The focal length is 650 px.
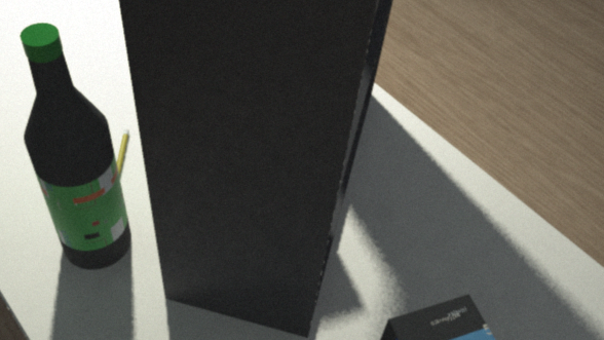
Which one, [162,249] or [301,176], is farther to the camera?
[162,249]

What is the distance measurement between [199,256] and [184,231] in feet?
0.126

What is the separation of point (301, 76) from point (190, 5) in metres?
0.082

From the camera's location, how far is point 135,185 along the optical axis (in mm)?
801

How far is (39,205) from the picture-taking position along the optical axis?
770 millimetres

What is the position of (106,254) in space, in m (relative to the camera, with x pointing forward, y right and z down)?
(0.708, -0.213, 0.091)

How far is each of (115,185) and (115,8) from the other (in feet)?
1.517

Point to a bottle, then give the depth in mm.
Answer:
(73, 157), 580 mm

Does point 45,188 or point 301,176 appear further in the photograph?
point 45,188

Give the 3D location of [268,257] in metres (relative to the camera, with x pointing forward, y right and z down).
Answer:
(0.592, -0.030, 0.079)

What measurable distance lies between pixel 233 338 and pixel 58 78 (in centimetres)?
32.2

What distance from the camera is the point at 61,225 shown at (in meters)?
0.664

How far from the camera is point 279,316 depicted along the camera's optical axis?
0.673 m

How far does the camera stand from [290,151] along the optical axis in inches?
18.67

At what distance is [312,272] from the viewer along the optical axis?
59.3 cm

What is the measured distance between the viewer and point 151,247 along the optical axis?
0.748 meters

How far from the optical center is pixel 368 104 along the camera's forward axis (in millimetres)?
913
